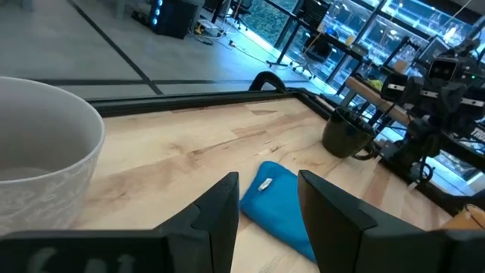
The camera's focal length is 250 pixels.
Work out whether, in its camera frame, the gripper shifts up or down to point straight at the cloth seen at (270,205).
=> down
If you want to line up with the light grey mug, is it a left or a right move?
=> left
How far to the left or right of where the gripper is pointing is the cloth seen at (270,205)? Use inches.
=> right by 1
